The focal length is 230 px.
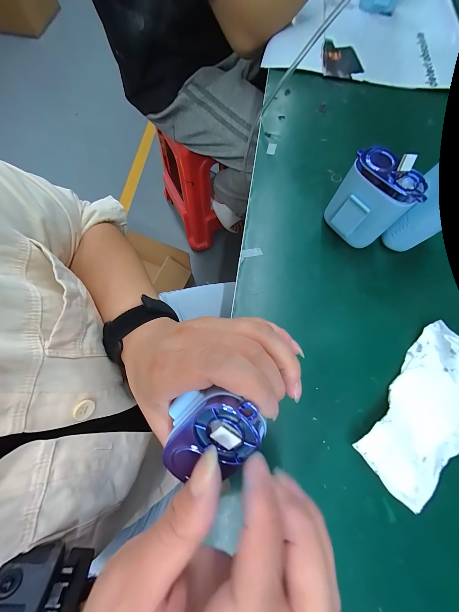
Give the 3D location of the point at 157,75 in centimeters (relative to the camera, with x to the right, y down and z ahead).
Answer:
(-15.7, -50.3, 50.1)

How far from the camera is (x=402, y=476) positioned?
199mm

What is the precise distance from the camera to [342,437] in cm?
21.5

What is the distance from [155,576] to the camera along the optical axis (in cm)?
9.1

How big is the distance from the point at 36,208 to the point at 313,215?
293 mm

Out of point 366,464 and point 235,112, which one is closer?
point 366,464

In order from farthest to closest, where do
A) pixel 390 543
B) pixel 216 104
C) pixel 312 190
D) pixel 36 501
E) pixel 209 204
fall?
pixel 209 204, pixel 216 104, pixel 312 190, pixel 390 543, pixel 36 501

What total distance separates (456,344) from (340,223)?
162 millimetres

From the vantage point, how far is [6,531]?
12.5 cm

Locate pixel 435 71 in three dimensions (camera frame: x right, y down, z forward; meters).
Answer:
(0.336, -0.383, 0.375)

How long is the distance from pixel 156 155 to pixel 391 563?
1.581m

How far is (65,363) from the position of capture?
0.161 meters

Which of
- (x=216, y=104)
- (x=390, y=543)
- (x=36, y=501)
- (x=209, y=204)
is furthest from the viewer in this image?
(x=209, y=204)

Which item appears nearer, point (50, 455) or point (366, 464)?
point (50, 455)

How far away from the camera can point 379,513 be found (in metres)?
0.199

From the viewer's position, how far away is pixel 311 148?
0.324m

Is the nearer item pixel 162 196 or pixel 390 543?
pixel 390 543

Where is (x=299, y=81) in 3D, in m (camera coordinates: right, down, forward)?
(0.112, -0.357, 0.365)

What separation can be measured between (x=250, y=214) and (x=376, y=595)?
1.213 ft

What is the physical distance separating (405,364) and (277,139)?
33.0 cm

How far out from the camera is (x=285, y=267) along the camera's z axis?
0.271 m

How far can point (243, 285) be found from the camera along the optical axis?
10.17 inches

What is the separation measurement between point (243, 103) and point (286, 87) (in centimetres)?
18.2
